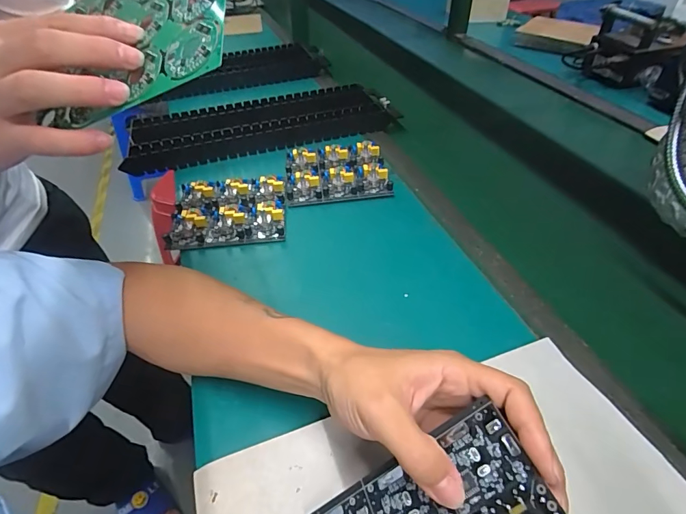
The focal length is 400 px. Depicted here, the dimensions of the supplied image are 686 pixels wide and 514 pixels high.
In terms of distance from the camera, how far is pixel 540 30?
3.340 ft

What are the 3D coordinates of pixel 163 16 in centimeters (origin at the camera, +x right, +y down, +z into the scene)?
(-11.3, -15.2, 25.3)

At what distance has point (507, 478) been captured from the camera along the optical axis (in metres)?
0.203

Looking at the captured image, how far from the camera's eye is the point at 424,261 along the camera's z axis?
0.465 m

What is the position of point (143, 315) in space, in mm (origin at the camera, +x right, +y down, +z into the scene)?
(-166, 48, 333)

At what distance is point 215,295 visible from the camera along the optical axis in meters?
0.332

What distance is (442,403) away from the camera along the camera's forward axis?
0.246m

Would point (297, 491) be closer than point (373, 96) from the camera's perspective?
Yes

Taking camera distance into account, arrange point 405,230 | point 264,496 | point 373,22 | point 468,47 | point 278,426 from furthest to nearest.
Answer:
point 373,22, point 468,47, point 405,230, point 278,426, point 264,496

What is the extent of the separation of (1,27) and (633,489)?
49.2cm

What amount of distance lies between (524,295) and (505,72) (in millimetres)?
701

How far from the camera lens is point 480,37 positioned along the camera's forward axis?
1091 millimetres

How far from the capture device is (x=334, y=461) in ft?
0.958

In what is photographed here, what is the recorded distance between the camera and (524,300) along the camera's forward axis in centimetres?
40.1

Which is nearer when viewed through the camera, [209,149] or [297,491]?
[297,491]

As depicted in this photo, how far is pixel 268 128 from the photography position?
2.059 ft

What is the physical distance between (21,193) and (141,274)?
0.369 meters

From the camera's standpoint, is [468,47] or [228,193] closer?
[228,193]

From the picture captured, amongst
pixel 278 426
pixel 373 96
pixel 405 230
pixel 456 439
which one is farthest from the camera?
pixel 373 96

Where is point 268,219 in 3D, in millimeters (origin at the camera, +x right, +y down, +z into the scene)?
(-90, -45, 485)

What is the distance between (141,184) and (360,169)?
5.152ft

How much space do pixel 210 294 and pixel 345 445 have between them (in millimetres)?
160

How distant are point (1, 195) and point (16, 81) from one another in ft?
1.361
